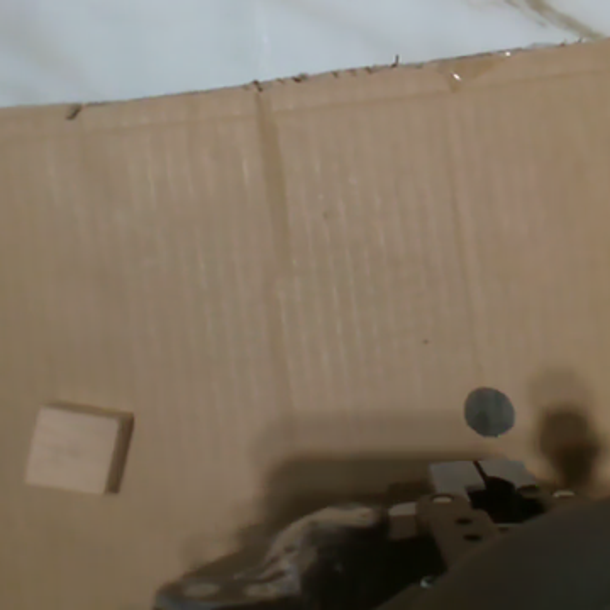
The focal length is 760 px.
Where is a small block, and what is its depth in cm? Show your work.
Position in the image: (82, 434)
Edges: (31, 441), (124, 456)
Span in pixels = √((124 - 31)² + (456 - 441)²) = 94 px
True span ≈ 3.9 cm
Distance from the camera = focal length · true span / span in pixels = 760 · 3.9 / 94 = 31.5 cm
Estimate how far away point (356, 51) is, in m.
0.34
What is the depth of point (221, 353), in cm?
32.9
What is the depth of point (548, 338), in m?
0.34
